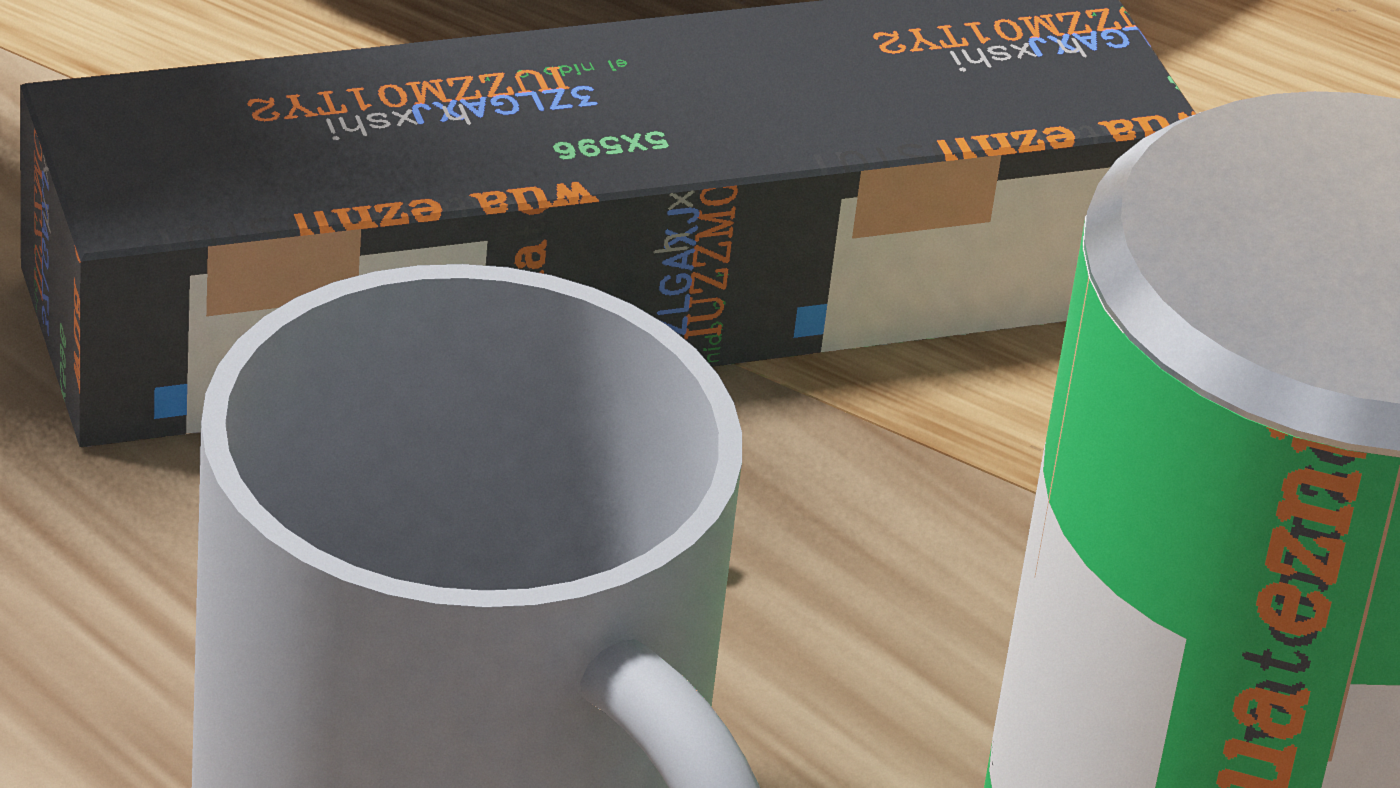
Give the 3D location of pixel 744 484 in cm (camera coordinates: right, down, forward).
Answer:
(0.7, 1.4, 68.8)

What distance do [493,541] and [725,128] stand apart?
0.101 m

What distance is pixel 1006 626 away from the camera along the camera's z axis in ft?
2.189

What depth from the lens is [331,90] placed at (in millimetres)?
695

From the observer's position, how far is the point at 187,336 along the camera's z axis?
0.671 m

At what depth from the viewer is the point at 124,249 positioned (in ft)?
2.160

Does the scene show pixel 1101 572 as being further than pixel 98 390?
No

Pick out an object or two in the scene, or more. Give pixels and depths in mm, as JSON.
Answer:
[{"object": "box", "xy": [589, 179], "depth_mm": 683}]

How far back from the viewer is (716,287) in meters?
0.698

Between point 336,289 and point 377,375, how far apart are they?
17 millimetres

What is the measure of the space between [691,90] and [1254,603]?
0.180m

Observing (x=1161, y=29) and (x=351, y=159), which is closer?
(x=351, y=159)

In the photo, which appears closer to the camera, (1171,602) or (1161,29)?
(1171,602)

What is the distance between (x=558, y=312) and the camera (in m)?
0.597

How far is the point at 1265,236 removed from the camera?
562mm

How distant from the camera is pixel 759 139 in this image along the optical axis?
2.280ft

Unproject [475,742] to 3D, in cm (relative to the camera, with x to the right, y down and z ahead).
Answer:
(-2.8, 4.3, 55.8)

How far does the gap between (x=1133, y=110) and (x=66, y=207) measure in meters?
0.170
